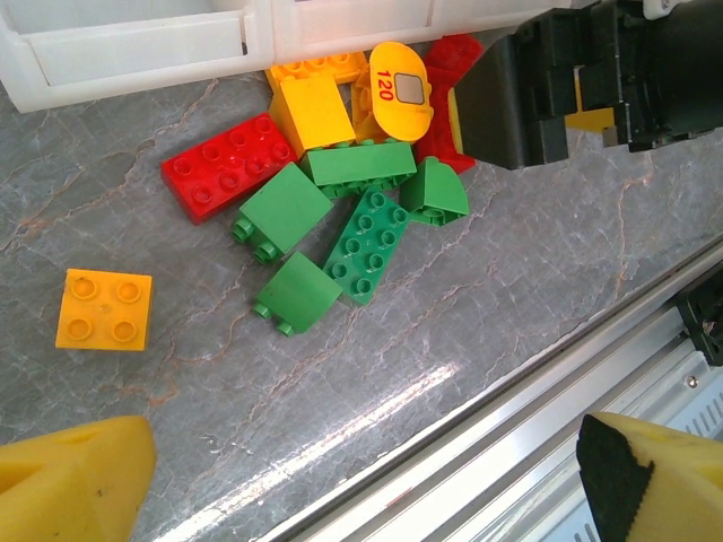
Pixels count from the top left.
Input: how far is the orange-yellow brick at column 106, row 305 away from the gripper tips
Output: 0.135 metres
